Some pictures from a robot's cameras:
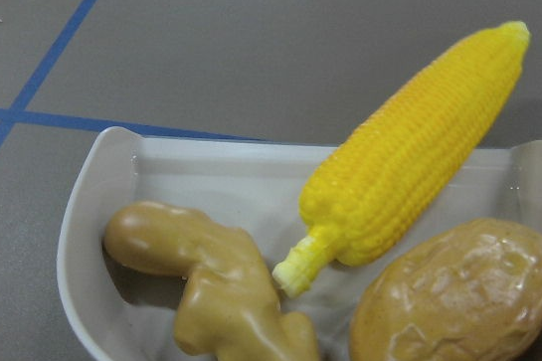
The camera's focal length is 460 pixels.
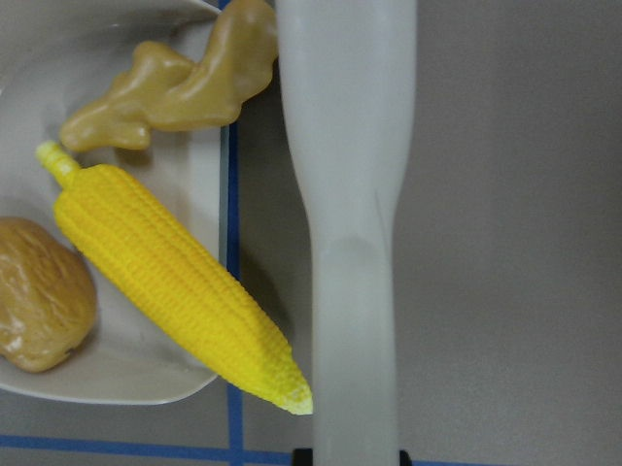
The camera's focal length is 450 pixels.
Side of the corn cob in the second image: left.
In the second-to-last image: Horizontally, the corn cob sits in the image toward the right.
